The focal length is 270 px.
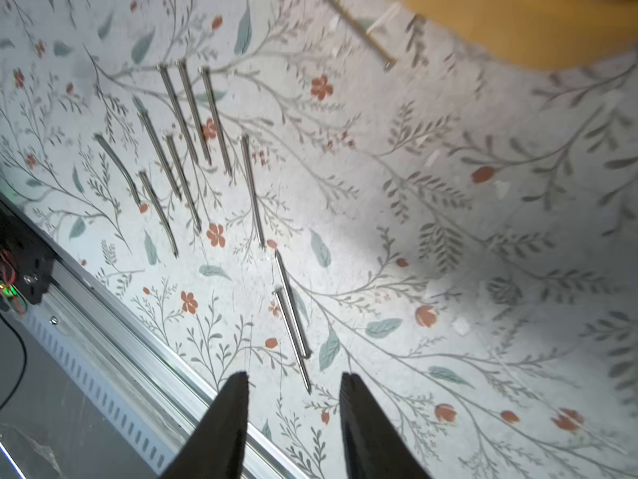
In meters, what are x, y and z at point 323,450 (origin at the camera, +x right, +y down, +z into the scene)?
(0.003, 0.147, 0.205)

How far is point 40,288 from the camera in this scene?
279mm

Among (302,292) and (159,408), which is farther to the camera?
(159,408)

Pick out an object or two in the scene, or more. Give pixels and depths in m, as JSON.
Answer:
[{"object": "single nail", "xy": [364, 34], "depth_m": 0.158}]

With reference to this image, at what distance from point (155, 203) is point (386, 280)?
196mm

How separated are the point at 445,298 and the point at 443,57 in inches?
4.94

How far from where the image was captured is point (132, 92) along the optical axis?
213 millimetres

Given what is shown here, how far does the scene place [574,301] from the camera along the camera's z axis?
149mm

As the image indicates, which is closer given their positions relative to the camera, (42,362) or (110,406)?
(110,406)

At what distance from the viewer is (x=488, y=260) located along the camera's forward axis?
15.7cm

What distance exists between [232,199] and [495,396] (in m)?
0.205

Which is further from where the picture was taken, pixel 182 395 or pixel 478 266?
pixel 182 395

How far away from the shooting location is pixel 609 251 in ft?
0.465

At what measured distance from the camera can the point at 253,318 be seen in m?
0.208

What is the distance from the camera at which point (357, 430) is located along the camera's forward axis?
7.3cm

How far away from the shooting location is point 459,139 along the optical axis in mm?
152

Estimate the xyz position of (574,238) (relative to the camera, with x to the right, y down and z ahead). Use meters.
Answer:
(0.126, -0.001, 0.145)

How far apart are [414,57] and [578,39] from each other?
6.9cm
